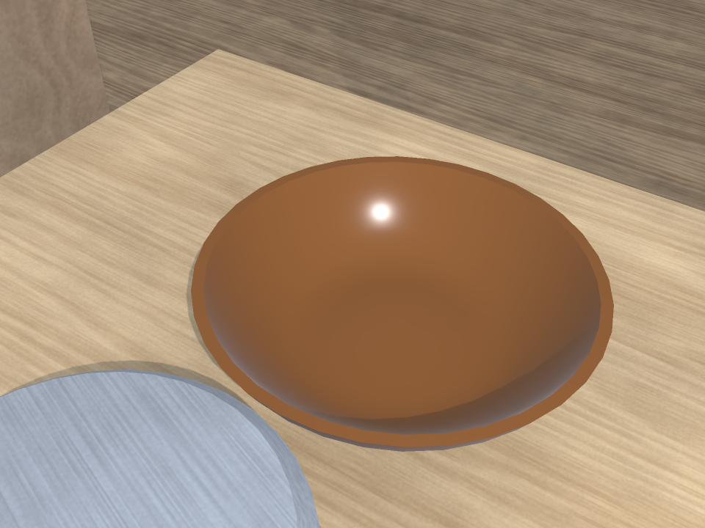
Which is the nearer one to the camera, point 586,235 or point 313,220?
point 313,220

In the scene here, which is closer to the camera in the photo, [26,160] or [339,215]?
[339,215]

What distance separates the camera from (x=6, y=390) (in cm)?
19.8

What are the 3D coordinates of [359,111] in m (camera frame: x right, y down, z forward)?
(0.003, -0.060, 0.304)

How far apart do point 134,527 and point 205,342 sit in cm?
5.1

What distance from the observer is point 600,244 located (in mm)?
246

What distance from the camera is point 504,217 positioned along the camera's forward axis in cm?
22.3

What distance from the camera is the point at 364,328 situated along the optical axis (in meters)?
0.21

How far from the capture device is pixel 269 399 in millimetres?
164

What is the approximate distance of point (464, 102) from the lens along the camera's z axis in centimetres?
160.8

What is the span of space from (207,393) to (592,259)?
104 millimetres

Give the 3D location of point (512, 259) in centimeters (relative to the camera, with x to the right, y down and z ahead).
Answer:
(4.5, -0.1, 22.0)

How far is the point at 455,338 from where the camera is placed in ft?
0.69

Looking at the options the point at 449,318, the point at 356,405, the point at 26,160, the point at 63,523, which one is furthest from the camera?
the point at 26,160

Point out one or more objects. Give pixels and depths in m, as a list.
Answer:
- bowl (402, 303): 0.219 m

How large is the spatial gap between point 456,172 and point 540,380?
7.1cm

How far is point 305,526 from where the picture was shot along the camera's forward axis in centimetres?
13.5
